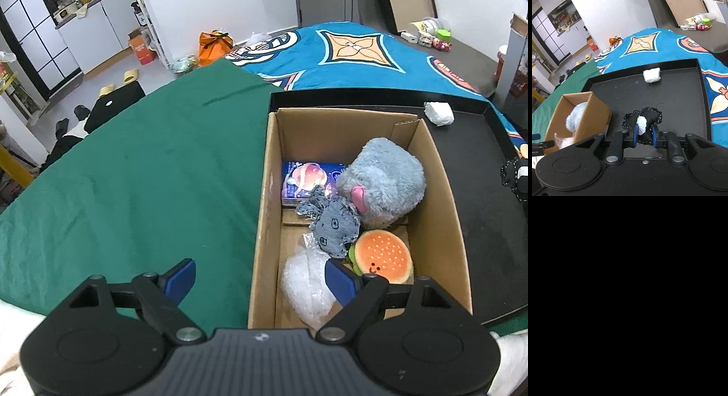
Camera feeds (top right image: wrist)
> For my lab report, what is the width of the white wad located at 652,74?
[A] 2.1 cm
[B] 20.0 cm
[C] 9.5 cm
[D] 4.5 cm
D
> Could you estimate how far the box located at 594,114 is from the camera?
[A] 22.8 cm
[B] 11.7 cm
A
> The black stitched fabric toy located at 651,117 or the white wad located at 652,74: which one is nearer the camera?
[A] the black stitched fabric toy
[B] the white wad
A
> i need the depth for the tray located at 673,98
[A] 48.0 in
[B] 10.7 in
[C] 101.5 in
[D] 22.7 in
B
